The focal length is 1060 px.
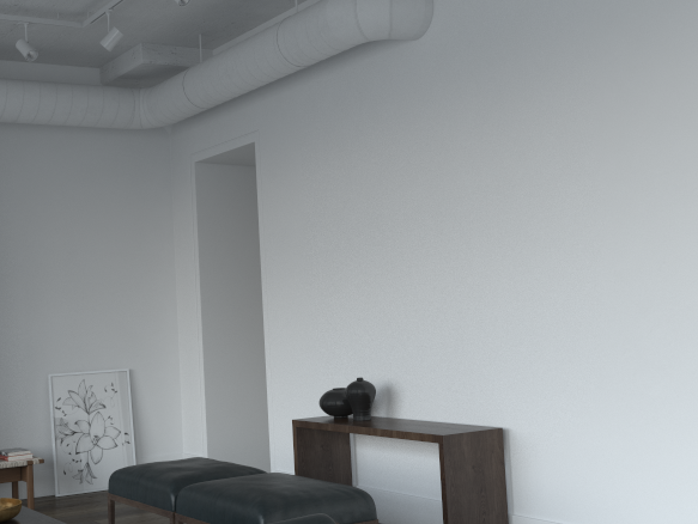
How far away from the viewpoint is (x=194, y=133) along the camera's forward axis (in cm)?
809

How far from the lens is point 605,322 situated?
15.7 ft

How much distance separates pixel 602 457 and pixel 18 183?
15.8 ft

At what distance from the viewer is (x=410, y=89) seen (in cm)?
589

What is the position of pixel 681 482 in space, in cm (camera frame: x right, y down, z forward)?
(136, 91, 447)

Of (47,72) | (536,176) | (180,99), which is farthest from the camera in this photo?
(47,72)

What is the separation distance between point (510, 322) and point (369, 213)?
1.30 metres

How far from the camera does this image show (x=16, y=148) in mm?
7721

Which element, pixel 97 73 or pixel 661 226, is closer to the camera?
pixel 661 226

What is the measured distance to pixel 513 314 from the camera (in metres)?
5.26

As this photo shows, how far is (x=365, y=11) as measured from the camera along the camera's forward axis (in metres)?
5.64

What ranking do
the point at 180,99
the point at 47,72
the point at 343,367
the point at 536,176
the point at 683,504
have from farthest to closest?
the point at 47,72
the point at 180,99
the point at 343,367
the point at 536,176
the point at 683,504

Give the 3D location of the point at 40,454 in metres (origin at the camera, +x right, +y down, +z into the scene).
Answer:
(-2.26, 1.41, 7.67)

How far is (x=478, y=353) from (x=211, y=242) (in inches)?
128

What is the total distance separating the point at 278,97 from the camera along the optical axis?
23.1ft

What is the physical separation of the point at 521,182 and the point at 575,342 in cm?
82

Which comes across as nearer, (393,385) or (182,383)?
(393,385)

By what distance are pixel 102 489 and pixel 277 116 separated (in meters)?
3.08

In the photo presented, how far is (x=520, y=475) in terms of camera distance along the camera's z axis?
5240mm

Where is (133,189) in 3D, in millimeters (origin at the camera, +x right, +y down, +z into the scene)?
(-1691, -569, 8239)

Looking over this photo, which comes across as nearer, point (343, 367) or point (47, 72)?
point (343, 367)

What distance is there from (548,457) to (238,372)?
3.60 meters

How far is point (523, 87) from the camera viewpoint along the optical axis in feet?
17.0
